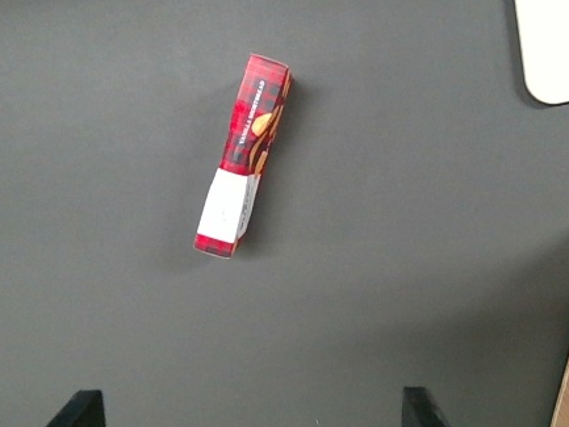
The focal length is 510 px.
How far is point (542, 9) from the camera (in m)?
0.581
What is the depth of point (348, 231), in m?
0.633
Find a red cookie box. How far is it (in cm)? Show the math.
Pixel: (241, 157)
Edges: (213, 255), (272, 61)
Size in the image = sqrt((272 - 213)**2 + (255 - 61)**2) = 203 px
Real size ~ 20.7 cm
Depth = focal length * real size / size in the image = 510 * 20.7 / 203 = 52.0 cm
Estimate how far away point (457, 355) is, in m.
0.653
